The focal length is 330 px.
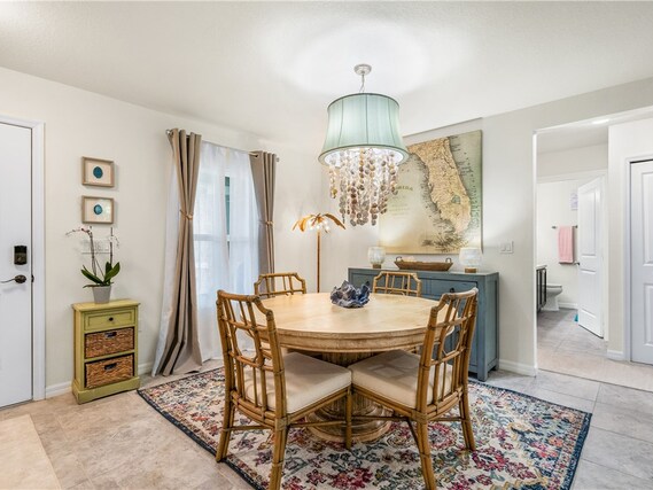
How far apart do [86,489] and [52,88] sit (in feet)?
9.44

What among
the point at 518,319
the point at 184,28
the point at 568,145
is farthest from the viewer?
the point at 568,145

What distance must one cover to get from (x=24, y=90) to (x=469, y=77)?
345 centimetres

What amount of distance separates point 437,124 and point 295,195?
6.46 feet

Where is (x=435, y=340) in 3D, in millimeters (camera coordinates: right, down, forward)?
(525, 456, 1554)

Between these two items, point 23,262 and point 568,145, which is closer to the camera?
point 23,262

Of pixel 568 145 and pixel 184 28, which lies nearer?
pixel 184 28

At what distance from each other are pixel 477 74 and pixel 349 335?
2222 mm

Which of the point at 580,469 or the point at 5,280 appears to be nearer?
the point at 580,469

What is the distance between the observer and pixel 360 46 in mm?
2148

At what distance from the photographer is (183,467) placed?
70.6 inches

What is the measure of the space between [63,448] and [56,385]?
963 millimetres

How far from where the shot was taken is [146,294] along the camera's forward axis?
3182 millimetres

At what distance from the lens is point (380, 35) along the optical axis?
2040mm

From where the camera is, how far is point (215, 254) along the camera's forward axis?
3.58 meters

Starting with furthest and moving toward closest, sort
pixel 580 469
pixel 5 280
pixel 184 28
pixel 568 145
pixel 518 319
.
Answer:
pixel 568 145
pixel 518 319
pixel 5 280
pixel 184 28
pixel 580 469

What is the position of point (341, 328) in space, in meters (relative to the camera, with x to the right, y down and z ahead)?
(0.08, 0.42, 1.64)

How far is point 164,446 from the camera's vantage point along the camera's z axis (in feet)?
6.53

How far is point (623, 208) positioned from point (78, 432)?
5067 mm

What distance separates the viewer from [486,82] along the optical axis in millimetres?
2583

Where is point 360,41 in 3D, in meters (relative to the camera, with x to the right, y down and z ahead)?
(0.23, -1.30, 2.10)

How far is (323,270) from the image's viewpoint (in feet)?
15.7

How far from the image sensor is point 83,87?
9.32 ft
